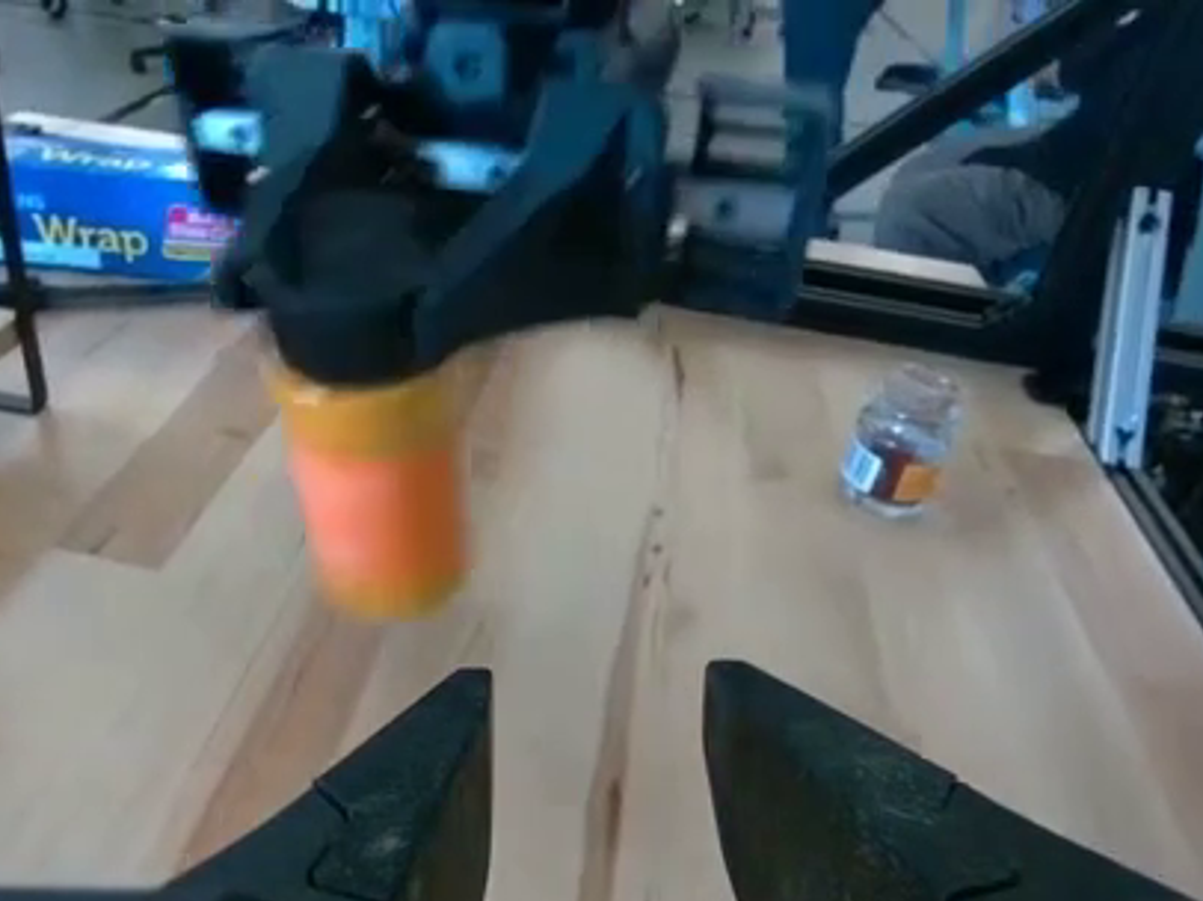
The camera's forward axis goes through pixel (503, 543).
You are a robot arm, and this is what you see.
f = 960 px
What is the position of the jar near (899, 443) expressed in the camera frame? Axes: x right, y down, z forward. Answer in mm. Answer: 173, -42, 416
